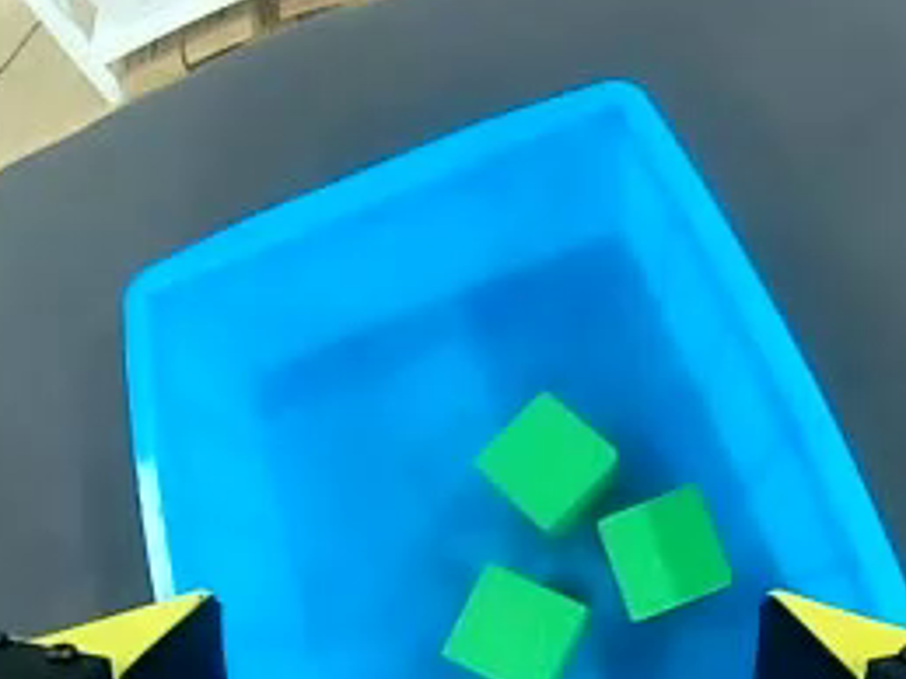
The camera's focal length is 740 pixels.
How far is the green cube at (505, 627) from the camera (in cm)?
19.6
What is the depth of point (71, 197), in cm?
33.7
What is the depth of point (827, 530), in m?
0.164
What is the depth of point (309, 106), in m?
0.327
